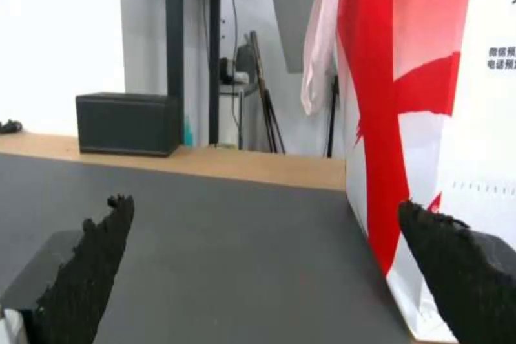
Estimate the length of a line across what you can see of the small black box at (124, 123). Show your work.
Real span ~ 21.6 cm
Opposite edges: (77, 121), (179, 127)
Apparent span = sqrt((179 - 77)**2 + (127 - 121)**2) = 102 px
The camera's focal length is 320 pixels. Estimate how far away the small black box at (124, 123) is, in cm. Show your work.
Depth = focal length * real span / apparent span = 320 * 21.6 / 102 = 67.8 cm
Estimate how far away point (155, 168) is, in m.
0.626
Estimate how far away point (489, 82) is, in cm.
19.6
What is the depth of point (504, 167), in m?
0.202
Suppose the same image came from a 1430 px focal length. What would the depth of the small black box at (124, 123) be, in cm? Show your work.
Depth = focal length * real span / apparent span = 1430 * 21.6 / 102 = 302.8 cm
